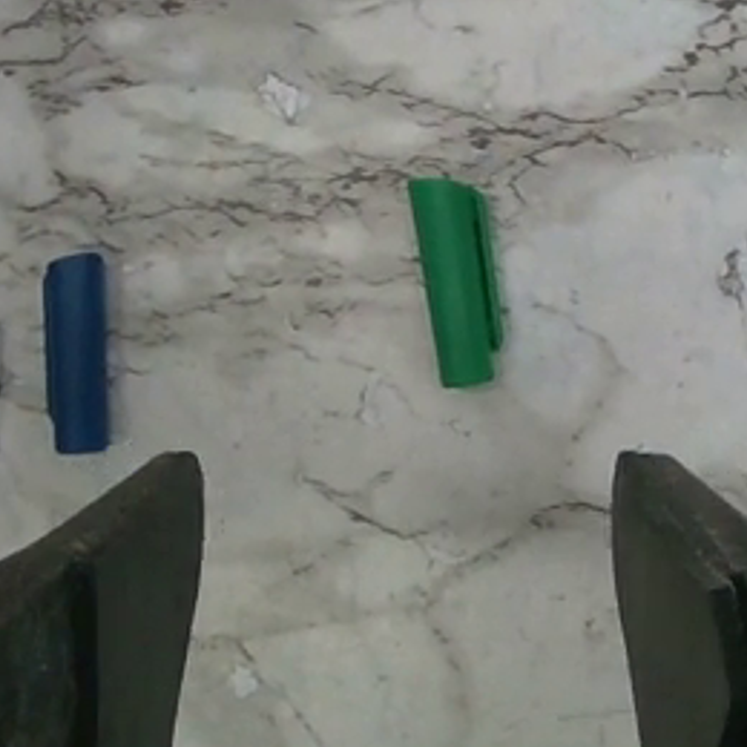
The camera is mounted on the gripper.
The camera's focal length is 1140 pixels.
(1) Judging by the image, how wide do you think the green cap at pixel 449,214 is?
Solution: 1.4 centimetres
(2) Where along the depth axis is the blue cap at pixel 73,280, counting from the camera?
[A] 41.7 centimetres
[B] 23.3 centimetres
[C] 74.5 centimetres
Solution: B
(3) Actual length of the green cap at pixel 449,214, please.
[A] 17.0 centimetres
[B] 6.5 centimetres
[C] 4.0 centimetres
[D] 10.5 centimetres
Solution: C
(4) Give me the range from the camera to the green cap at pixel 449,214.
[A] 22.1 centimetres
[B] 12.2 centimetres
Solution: A
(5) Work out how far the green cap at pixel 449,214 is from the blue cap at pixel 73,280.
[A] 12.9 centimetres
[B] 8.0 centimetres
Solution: B
